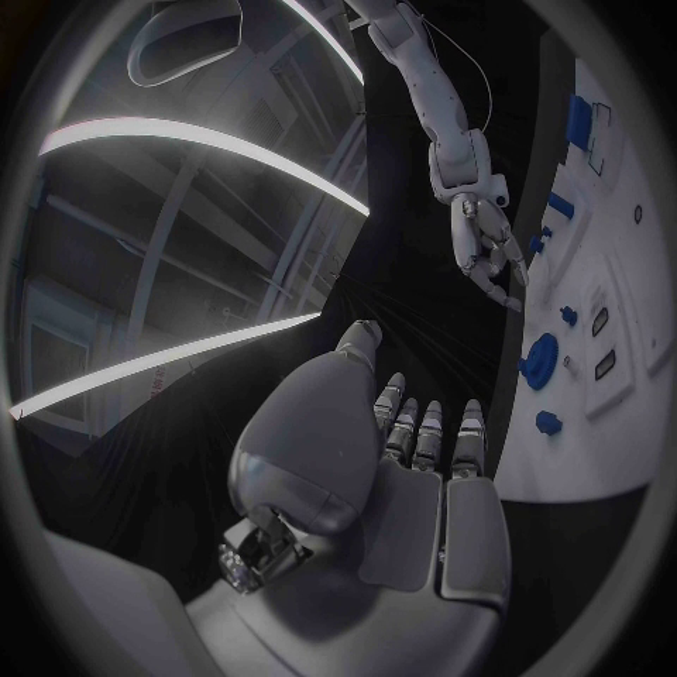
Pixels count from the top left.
Let me know the depth of the spot at pixel [205, 213]. Give it in metres. 1.62
